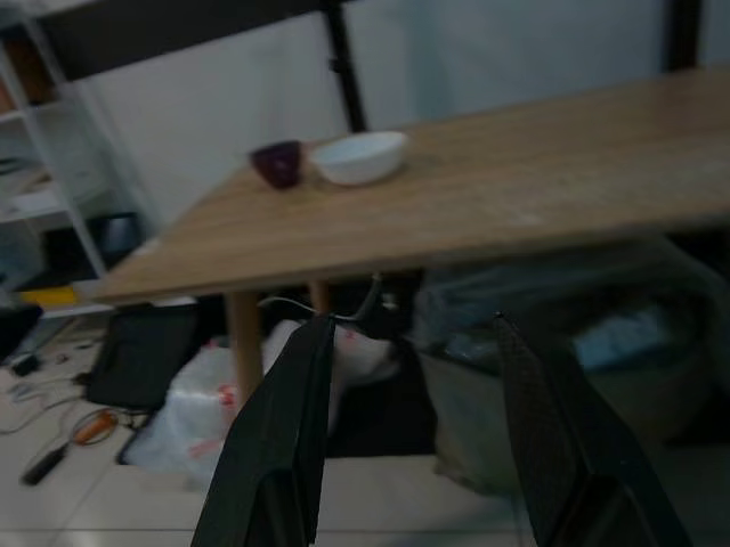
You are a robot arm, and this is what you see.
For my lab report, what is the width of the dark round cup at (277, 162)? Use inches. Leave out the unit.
2.8

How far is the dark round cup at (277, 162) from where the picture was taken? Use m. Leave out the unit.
0.723

